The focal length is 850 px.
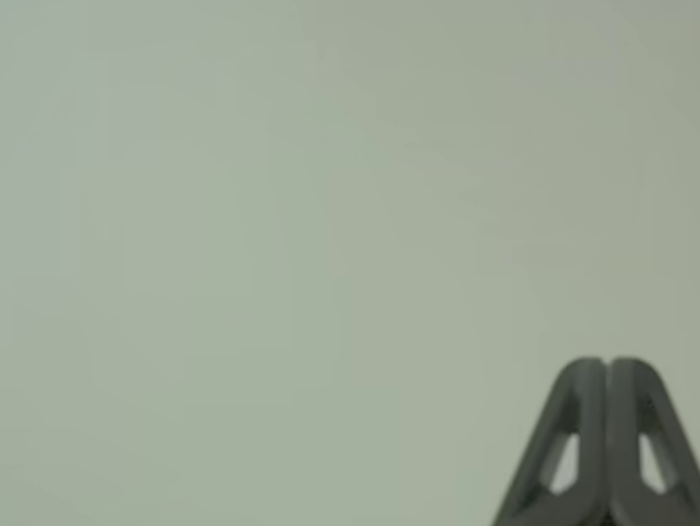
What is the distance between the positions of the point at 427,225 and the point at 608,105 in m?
0.17

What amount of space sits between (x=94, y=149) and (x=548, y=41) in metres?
0.36

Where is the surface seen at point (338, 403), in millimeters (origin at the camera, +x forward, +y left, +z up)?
(760, 10, -122)

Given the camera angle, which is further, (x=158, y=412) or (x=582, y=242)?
(x=158, y=412)

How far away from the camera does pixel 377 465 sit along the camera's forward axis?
30.41 inches

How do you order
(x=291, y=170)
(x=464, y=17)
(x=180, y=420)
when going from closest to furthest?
(x=464, y=17)
(x=291, y=170)
(x=180, y=420)

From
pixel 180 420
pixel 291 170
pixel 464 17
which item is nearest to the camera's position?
pixel 464 17

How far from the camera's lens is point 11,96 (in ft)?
2.40

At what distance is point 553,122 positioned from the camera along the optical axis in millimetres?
624

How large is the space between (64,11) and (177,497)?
0.42 m

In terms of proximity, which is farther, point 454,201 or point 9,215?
point 9,215

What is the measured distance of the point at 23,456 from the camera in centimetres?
86.0

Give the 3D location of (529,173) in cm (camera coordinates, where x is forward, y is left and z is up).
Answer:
(64.2, -13.4, 7.0)

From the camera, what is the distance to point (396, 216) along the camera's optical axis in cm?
68.4

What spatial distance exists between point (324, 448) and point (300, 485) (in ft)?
0.16

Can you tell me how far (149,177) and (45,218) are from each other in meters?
0.10

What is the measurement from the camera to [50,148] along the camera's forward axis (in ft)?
2.43

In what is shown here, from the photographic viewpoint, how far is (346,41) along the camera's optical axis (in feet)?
2.13

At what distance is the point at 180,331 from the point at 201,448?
0.377 ft

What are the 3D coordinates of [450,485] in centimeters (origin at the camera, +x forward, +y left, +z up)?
(76.2, -8.7, -20.2)

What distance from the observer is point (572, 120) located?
24.35 inches

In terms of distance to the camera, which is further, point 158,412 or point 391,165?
point 158,412

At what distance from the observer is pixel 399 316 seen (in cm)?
71.4
